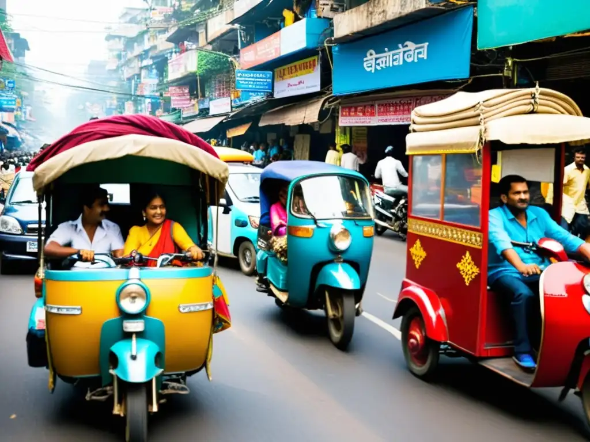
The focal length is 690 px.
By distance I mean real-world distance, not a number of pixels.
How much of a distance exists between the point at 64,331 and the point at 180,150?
4.26 ft

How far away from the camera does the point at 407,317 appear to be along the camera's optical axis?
5.79m

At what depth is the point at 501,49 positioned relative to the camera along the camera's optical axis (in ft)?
44.8

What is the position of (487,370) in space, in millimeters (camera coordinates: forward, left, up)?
(5723, -1593, -1244)

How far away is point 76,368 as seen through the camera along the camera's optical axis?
417cm

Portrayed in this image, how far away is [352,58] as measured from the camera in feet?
63.9

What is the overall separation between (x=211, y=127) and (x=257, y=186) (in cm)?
2310

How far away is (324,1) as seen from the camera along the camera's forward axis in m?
22.4

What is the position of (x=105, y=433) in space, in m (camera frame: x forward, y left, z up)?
(4.30, 1.18, -1.33)

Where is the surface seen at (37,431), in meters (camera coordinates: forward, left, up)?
(4.36, 1.63, -1.33)

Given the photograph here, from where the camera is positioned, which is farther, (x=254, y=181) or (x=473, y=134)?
(x=254, y=181)

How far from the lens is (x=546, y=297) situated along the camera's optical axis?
13.9 feet

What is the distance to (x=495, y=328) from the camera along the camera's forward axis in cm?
489

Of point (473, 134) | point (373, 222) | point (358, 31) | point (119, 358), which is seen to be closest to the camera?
point (119, 358)

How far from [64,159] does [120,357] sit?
1263mm

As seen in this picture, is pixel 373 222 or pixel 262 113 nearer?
pixel 373 222

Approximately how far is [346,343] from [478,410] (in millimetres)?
1779

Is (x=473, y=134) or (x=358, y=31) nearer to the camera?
(x=473, y=134)

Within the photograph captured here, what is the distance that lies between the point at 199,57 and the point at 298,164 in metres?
33.6

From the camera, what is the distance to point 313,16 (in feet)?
75.6

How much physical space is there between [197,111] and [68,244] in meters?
40.6

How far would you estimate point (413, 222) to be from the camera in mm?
5758

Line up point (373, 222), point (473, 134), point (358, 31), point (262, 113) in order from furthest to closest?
point (262, 113) > point (358, 31) > point (373, 222) > point (473, 134)
